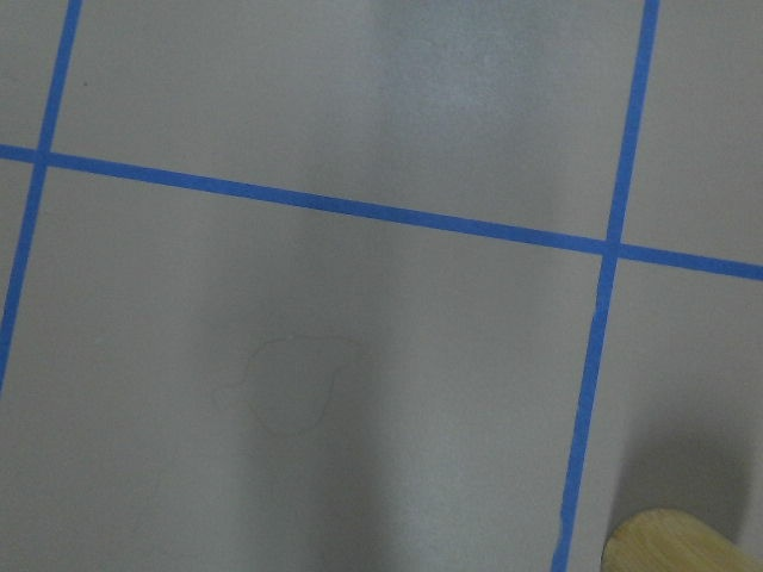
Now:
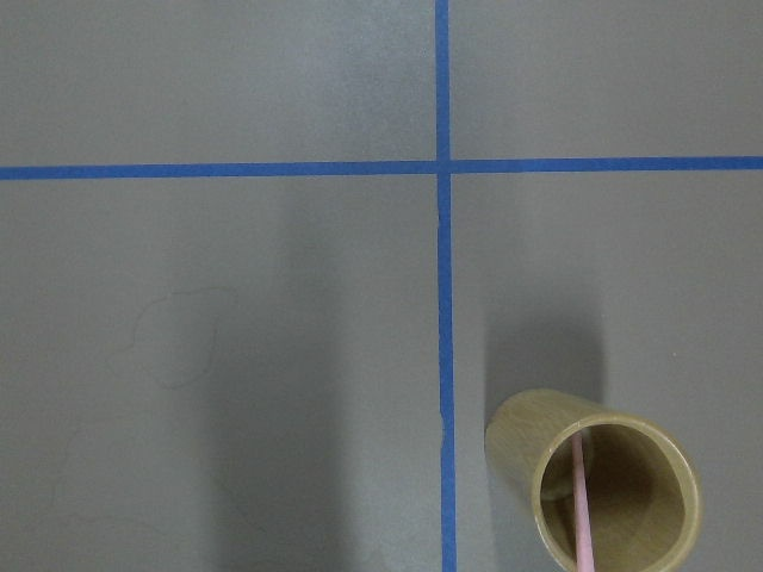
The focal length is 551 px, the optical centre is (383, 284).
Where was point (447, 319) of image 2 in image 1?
[585, 417]
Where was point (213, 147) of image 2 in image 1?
[361, 182]
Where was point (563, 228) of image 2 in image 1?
[731, 340]
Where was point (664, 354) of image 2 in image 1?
out of view
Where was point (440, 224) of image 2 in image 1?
[595, 312]
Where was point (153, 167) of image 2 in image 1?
[292, 193]
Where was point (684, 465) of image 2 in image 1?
out of view
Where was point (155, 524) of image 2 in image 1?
out of view
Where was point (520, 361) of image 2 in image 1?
[657, 477]
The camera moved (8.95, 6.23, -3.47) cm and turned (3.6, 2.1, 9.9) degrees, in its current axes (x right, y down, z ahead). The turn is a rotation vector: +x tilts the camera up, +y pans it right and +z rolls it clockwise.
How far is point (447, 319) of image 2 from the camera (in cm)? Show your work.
Same point in image 1: (585, 417)
Lens distortion: small
With the camera's turn undone = (585, 417) rotated by (-3.6, -2.1, -9.9) degrees = (588, 417)
Parallax in x = 588 − 447 = 141 px
Pixels from centre = 588 − 383 = 205 px
Depth = (focal length × move right − pixels from centre × move ahead) ÷ parallax = (551 × 8.95 − 205 × (-3.47)) ÷ 141 = (4931.45 − (-711.35)) ÷ 141 = 5642.8 ÷ 141 = 40.0 cm
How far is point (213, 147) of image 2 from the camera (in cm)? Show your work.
Same point in image 1: (361, 182)
Lens distortion: small
With the camera's turn undone = (361, 182) rotated by (-3.6, -2.1, -9.9) degrees = (327, 224)
Parallax in x = 327 − 213 = 114 px
Pixels from centre = 327 − 383 = -56 px
Depth = (focal length × move right − pixels from centre × move ahead) ÷ parallax = (551 × 8.95 − (-56) × (-3.47)) ÷ 114 = (4931.45 − 194.32) ÷ 114 = 4737.13 ÷ 114 = 41.6 cm
